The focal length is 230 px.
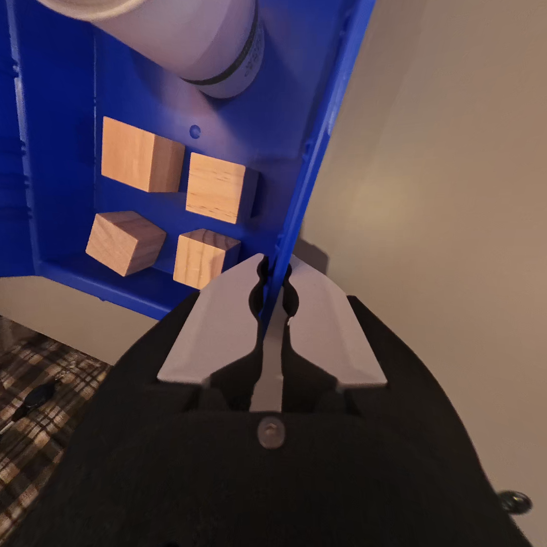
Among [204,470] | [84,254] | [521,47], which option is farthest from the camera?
[84,254]

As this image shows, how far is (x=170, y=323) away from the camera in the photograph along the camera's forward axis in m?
0.080

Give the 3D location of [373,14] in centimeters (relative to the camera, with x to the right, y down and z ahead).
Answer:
(6.3, -16.5, 14.6)

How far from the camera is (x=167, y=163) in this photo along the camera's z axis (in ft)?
0.569

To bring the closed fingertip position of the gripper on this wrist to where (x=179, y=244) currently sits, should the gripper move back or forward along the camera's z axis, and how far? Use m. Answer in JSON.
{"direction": "forward", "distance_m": 0.031}

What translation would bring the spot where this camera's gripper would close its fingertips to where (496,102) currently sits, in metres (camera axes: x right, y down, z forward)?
(0.144, -0.101, 0.004)

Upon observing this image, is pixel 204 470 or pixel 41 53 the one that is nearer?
pixel 204 470

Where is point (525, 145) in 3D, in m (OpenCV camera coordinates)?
(0.167, -0.085, 0.152)

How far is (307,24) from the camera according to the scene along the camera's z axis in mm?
147

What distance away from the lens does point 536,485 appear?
0.231m

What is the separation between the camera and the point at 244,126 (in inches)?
6.81

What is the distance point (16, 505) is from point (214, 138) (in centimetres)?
46.3

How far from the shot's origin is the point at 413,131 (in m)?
0.161

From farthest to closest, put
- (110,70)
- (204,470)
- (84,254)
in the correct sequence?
(84,254) > (110,70) > (204,470)

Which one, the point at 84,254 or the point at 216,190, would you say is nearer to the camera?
the point at 216,190

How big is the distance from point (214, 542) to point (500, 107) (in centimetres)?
24.4

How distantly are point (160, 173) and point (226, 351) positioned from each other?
0.157 metres

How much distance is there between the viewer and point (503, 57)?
0.463 ft

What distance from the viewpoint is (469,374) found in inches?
8.19

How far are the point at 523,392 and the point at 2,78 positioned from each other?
17.88 inches

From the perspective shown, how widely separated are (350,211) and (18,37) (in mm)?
241

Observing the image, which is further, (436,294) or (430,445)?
(436,294)

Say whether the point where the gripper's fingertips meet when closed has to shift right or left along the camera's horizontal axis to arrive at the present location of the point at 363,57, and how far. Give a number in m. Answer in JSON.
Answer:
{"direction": "right", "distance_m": 0.060}

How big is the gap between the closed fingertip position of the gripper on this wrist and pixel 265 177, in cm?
7.5

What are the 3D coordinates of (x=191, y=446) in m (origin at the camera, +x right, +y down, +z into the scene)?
(-0.017, 0.035, 0.047)

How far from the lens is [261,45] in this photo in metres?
0.149

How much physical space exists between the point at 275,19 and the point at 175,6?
101mm
